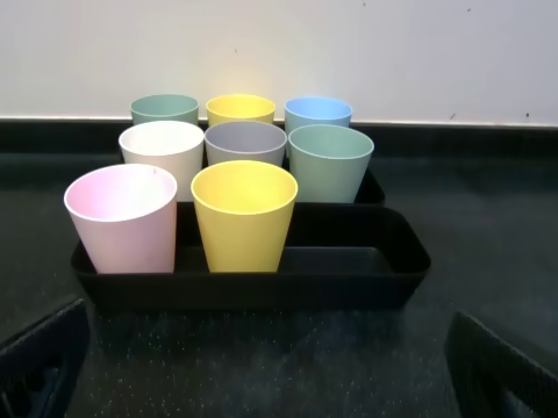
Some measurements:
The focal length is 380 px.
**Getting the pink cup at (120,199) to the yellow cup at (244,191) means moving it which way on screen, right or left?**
right

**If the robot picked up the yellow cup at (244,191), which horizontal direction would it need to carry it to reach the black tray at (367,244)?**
right

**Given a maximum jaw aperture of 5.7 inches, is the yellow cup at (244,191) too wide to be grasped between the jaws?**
no

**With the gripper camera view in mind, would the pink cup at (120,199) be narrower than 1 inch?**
no

